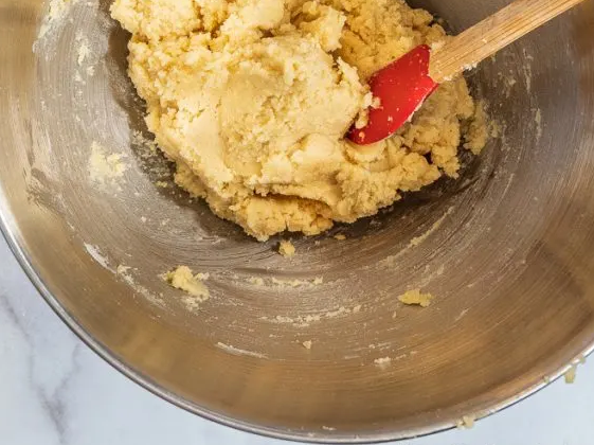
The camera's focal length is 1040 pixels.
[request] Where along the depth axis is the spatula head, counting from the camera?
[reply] The camera sees the spatula head at a depth of 14.6 inches.
